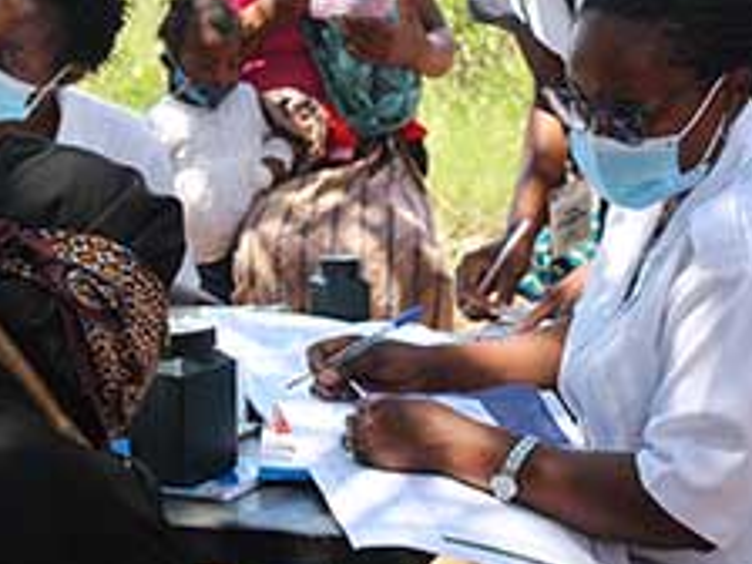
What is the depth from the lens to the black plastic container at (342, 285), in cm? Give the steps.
Edges: (339, 256), (339, 320)
Actual span across the line of sight: about 10.0 cm
Apparent span = 320 - 256 = 64 px
Focal length: about 1930 px
Depth = focal length * actual span / apparent span = 1930 * 10.0 / 64 = 301.6 cm
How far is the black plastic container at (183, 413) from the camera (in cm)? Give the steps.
Edges: (183, 320), (183, 487)
Actual span across the line of sight: about 19.3 cm
Apparent span = 487 - 320 = 167 px
Depth = focal length * actual span / apparent span = 1930 * 19.3 / 167 = 223.0 cm
